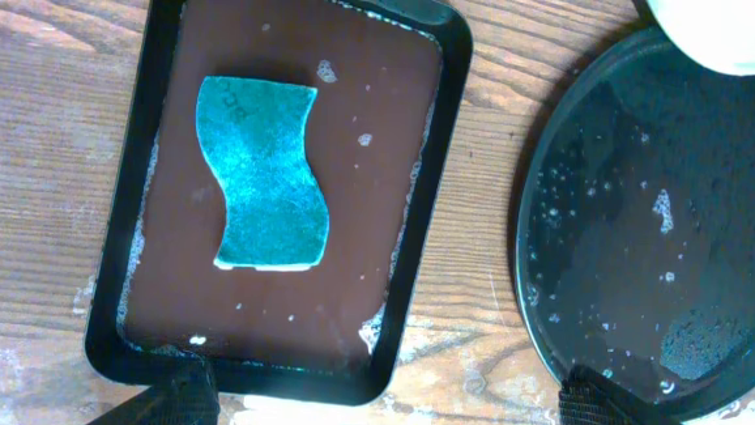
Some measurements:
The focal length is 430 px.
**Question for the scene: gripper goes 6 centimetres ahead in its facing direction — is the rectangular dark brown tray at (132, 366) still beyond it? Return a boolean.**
true

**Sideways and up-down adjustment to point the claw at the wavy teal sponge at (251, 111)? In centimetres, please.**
8.3 centimetres left, then 2.8 centimetres up

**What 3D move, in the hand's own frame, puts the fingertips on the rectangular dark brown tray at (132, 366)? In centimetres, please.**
16.3 centimetres left, then 12.0 centimetres down, then 13.2 centimetres forward

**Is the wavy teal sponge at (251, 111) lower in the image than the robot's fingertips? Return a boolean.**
false

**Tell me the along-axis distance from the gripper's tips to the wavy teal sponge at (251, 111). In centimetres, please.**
about 18.9 centimetres

